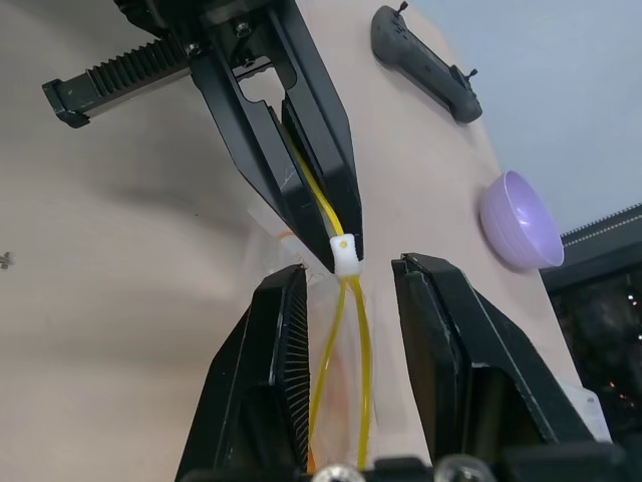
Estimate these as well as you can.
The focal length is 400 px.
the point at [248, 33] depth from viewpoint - 11 cm.
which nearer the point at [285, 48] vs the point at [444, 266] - The point at [444, 266].
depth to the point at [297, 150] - 11 cm.
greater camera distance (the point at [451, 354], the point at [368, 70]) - The point at [368, 70].
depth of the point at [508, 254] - 44 cm.
